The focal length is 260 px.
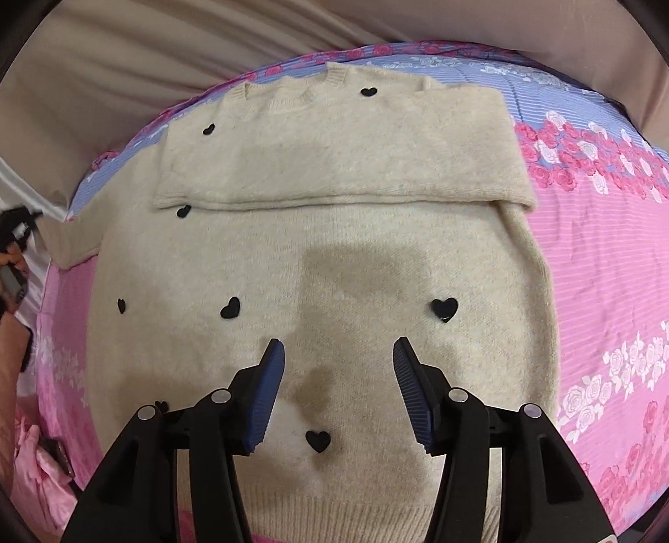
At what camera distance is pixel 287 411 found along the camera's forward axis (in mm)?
168

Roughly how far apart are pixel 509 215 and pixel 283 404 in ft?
0.75

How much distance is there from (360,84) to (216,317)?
30.9 cm

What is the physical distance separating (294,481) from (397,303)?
6.09 inches

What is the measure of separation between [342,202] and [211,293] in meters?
0.14

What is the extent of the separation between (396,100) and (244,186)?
0.636 ft

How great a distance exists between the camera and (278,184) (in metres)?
0.24

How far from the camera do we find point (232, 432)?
0.208 feet

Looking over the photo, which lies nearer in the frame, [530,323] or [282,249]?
[530,323]

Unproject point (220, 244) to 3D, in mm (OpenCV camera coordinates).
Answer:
(-105, -26, 229)

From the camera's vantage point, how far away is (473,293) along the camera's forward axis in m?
0.17

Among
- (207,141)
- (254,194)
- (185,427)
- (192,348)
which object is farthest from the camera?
(207,141)

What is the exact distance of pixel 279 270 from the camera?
0.21 m

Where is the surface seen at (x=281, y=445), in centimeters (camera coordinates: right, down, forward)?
(-3.9, 12.6, 15.9)

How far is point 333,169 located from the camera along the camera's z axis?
23.1cm

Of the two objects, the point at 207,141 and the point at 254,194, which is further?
the point at 207,141

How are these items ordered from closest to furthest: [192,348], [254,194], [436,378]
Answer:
[436,378] < [192,348] < [254,194]

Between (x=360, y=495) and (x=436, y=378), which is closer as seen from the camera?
(x=436, y=378)

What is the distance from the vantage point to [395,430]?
0.493 ft

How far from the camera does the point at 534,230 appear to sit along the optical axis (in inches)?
7.31

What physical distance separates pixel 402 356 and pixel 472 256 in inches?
4.58

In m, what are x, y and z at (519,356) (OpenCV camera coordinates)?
(0.132, 0.059, 0.148)

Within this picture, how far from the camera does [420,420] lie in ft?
0.25
